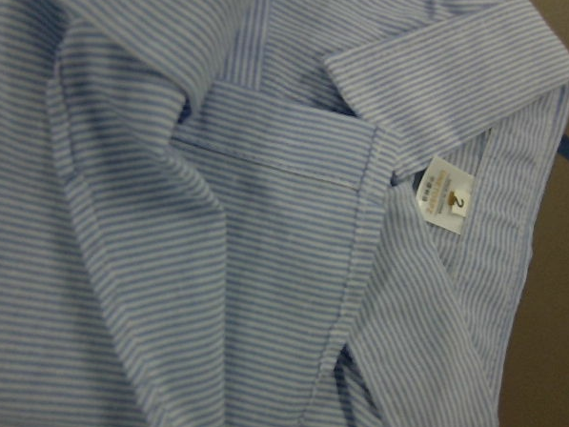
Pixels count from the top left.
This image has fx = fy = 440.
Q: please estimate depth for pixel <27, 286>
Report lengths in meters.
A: 0.133
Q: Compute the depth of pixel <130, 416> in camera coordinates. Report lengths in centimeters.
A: 13.8
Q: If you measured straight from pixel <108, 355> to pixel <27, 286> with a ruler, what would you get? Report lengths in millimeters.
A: 32
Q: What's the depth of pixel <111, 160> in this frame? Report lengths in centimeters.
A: 13.9
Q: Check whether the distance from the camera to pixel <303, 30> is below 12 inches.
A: Yes.
